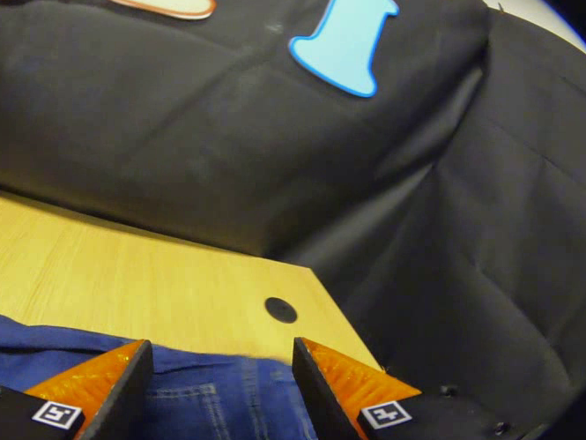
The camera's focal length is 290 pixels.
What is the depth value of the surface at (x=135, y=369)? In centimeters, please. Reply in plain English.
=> The surface at (x=135, y=369) sits 9.5 cm from the camera.
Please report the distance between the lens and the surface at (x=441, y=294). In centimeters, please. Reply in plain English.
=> The surface at (x=441, y=294) has a depth from the camera of 61.7 cm.
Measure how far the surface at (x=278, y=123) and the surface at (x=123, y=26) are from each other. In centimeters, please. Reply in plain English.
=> The surface at (x=278, y=123) and the surface at (x=123, y=26) are 24.0 cm apart.
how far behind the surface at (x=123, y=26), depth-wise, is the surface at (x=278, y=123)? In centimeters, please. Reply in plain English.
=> Behind the surface at (x=123, y=26), at a greater camera distance, sits the surface at (x=278, y=123), by 17.1 cm.
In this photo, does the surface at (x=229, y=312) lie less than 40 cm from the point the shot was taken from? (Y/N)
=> Y
